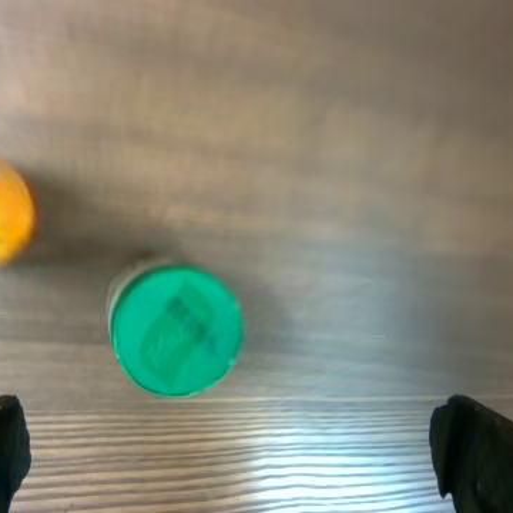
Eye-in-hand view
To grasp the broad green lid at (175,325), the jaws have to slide left.
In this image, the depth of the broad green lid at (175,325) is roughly 23 cm.
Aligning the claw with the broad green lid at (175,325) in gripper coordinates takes 3 cm to the left and 6 cm down.
